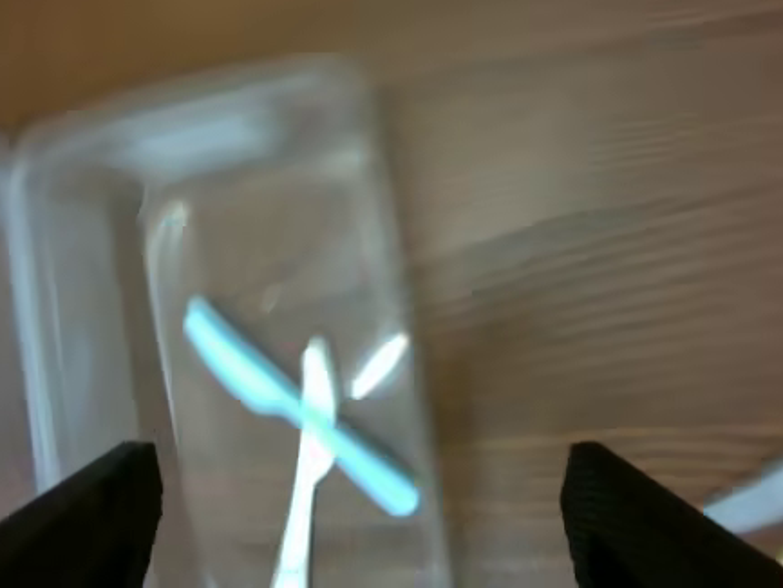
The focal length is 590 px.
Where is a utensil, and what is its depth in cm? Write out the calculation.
Location: (245, 371)
Edge pixels: (184, 317), (410, 512)
Size in the image = √((410 − 184)² + (512 − 317)²) = 298 px
Real size ≈ 18.0 cm
Depth = focal length × real size ÷ size in the image = 590 × 18.0 ÷ 298 = 35.6 cm
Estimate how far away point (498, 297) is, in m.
0.330
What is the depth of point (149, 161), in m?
0.379
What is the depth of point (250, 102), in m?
0.362
